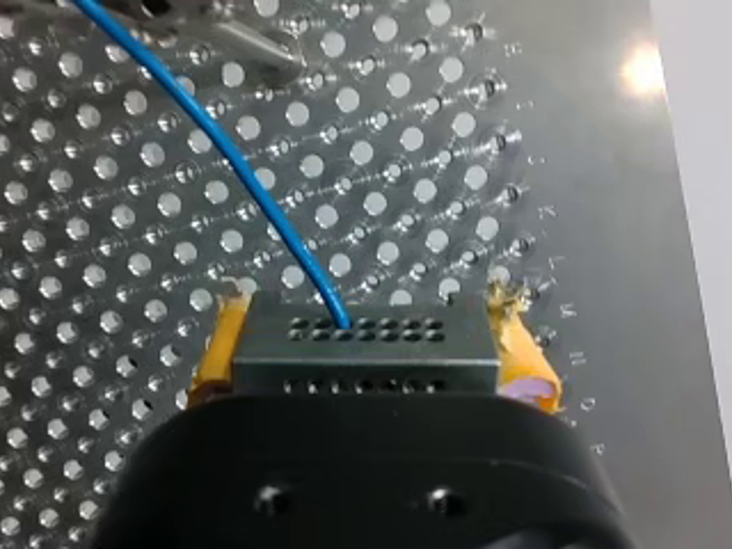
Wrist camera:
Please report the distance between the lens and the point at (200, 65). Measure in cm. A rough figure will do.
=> About 26 centimeters.
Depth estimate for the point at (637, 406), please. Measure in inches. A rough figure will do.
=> About 11 inches.
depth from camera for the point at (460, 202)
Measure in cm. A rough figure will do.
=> About 27 centimeters.
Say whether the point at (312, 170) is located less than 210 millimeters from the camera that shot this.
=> No.
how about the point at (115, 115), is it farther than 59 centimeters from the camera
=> No.
